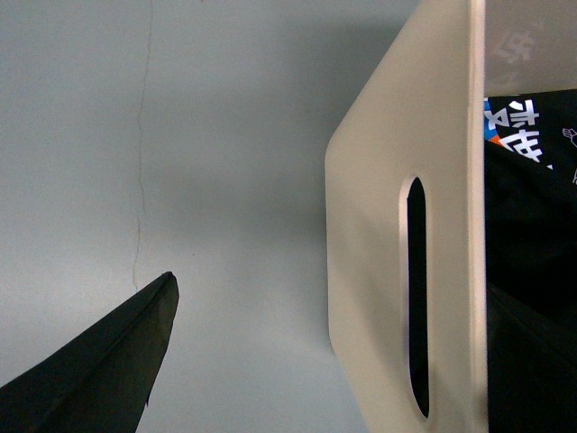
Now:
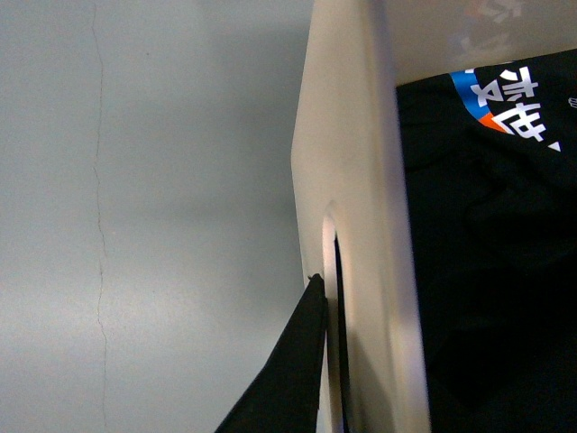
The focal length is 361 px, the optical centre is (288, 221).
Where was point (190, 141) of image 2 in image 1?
[238, 94]
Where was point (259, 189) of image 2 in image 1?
[309, 151]
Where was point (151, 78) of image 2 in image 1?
[199, 23]
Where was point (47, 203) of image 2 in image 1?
[78, 150]
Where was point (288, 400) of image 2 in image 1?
on the gripper
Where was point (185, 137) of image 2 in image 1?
[232, 89]
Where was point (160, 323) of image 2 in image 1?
[197, 287]
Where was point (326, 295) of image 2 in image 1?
on the gripper
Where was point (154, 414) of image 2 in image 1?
[185, 383]
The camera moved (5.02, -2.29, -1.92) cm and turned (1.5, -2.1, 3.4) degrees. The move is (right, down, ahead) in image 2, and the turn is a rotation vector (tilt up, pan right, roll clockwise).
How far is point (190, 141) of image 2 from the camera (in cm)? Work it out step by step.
Match in image 1: (238, 94)
Lens distortion: small
Without the rotation = (238, 94) rotated by (-1.5, 2.1, -3.4) degrees = (245, 108)
Parallax in x = 245 - 190 = 55 px
Pixels from centre = 245 - 288 = -43 px
Depth = (focal length * move right - pixels from centre * move ahead) / parallax = (361 * 5.02 - (-43) * (-1.92)) / 55 = (1812.22 - 82.56) / 55 = 1729.66 / 55 = 31.4 cm
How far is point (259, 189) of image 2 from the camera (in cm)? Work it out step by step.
Match in image 1: (309, 151)
Lens distortion: small
Without the rotation = (309, 151) rotated by (-1.5, 2.1, -3.4) degrees = (318, 159)
Parallax in x = 318 - 259 = 59 px
Pixels from centre = 318 - 288 = 30 px
Depth = (focal length * move right - pixels from centre * move ahead) / parallax = (361 * 5.02 - 30 * (-1.92)) / 59 = (1812.22 - (-57.6)) / 59 = 1869.82 / 59 = 31.7 cm
